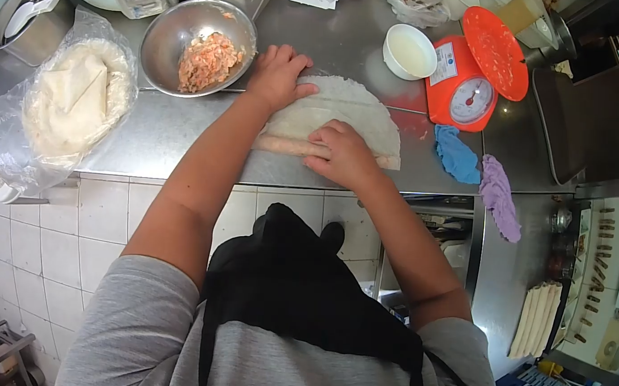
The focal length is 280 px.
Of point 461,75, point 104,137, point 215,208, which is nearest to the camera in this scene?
point 215,208

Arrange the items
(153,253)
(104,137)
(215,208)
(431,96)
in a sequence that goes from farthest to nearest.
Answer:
(431,96), (104,137), (215,208), (153,253)

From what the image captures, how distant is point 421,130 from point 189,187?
41.7cm

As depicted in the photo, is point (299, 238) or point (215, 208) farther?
point (299, 238)

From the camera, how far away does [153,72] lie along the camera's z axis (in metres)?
0.311

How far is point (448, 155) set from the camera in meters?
0.460

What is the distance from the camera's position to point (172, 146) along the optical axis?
14.74 inches

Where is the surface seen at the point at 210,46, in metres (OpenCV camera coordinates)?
(-0.150, -0.232, 0.369)

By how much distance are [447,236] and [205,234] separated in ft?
2.568

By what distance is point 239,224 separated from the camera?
1.192 m

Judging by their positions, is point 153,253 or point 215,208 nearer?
point 153,253

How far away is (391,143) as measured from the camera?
447mm

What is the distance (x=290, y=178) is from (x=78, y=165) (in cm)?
35.8

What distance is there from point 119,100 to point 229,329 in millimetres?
377

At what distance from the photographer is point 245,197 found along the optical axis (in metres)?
1.191

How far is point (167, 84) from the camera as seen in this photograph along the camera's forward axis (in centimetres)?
33.3

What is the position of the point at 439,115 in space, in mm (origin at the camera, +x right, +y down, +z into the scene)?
(244, -133, 451)

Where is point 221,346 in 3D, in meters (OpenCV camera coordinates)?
(-0.059, 0.116, 0.174)

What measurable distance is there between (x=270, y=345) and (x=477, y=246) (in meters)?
0.521

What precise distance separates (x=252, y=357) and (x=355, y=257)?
1152mm

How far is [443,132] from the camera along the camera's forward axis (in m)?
0.465

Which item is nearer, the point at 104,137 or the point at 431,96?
the point at 104,137

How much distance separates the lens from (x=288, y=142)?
1.295 feet
